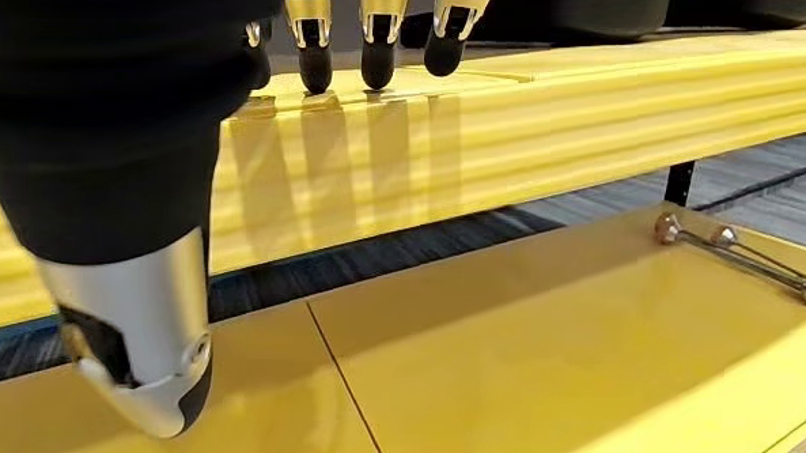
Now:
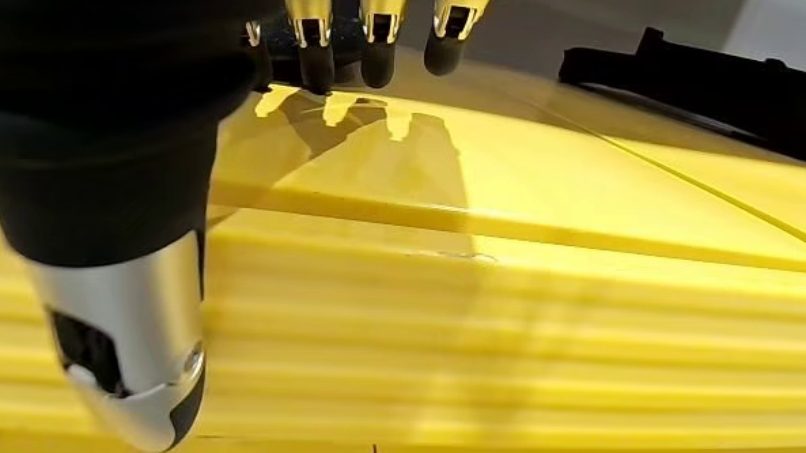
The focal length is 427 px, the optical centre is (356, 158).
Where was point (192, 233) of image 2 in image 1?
on the gripper
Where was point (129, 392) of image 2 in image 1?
on the gripper
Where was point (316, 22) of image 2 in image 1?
on the gripper
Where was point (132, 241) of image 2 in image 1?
on the gripper
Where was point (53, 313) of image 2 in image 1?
on the gripper
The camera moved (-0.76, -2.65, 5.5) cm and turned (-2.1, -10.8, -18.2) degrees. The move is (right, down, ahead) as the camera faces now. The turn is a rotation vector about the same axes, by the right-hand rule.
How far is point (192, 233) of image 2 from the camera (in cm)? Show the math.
Same point in image 1: it moves with the camera, so can't triangulate
Estimated depth ≈ 7.0 cm
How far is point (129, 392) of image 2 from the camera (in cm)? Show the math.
Same point in image 1: it moves with the camera, so can't triangulate
Estimated depth ≈ 7.4 cm
